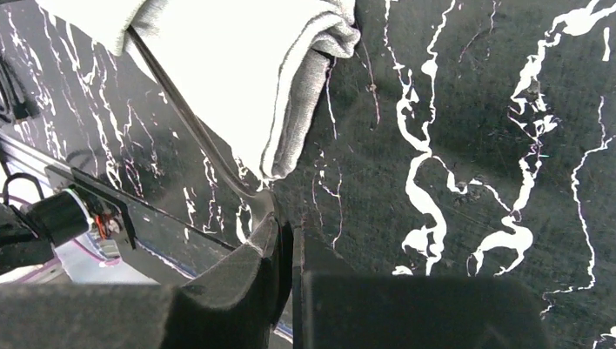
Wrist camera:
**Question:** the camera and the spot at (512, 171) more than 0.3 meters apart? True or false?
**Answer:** false

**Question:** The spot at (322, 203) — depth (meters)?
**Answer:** It's 0.248 meters away.

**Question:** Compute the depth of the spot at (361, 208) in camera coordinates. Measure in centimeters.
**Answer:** The depth is 23.0 centimeters.

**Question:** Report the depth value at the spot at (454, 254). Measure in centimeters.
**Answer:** Depth: 20.5 centimeters.

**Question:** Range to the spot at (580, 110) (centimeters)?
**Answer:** 14.4 centimeters.

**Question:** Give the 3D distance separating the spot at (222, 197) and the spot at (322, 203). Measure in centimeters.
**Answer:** Roughly 10.3 centimeters in a straight line.

